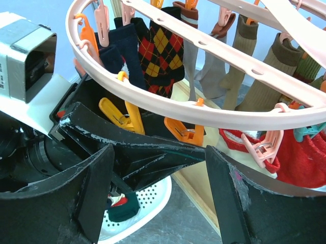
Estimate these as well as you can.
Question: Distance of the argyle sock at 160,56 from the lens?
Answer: 0.428m

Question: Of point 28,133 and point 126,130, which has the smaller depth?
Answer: point 126,130

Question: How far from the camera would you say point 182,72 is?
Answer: 0.497m

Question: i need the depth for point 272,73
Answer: 0.165m

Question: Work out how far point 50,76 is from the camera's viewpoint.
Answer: 0.164m

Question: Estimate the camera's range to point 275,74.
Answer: 0.164m

